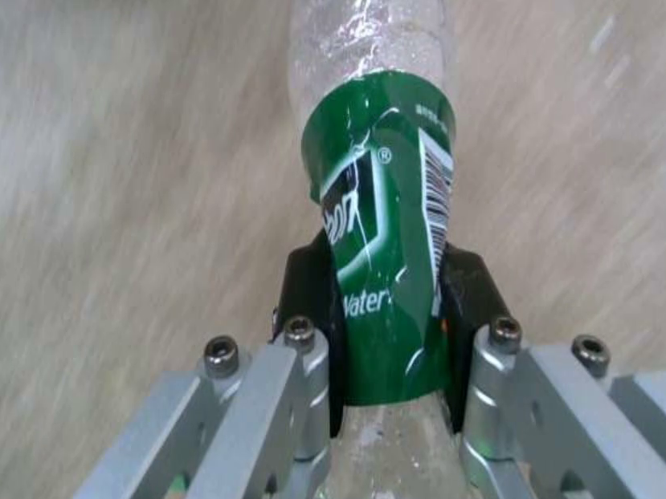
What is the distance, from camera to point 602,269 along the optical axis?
0.254 meters

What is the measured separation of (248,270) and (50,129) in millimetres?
164

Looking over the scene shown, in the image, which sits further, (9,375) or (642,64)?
(642,64)

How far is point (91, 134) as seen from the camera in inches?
10.81

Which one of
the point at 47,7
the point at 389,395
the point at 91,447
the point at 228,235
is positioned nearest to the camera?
the point at 389,395

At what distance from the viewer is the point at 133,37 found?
312 millimetres

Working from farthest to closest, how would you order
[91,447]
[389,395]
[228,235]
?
1. [228,235]
2. [91,447]
3. [389,395]

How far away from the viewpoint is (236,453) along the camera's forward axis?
0.060 m

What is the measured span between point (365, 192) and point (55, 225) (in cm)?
23.0

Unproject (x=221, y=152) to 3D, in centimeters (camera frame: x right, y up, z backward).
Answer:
(-7.7, 5.0, -27.4)

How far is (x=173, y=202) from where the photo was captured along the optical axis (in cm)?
25.7

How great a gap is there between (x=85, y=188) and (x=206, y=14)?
0.147 meters

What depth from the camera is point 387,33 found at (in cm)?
11.5

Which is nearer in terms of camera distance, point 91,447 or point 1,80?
point 91,447

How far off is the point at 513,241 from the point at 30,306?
29.7cm

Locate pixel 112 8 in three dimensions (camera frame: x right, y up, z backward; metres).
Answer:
(-0.180, 0.148, -0.323)

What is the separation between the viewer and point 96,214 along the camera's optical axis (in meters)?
0.251

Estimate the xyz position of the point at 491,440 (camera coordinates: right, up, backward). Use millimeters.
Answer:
(37, -33, -90)

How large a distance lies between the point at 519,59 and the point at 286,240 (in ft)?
0.766

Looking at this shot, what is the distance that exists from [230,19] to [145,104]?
0.091 meters

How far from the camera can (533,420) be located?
74 millimetres

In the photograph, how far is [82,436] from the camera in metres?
0.202

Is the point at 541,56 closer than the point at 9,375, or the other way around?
the point at 9,375
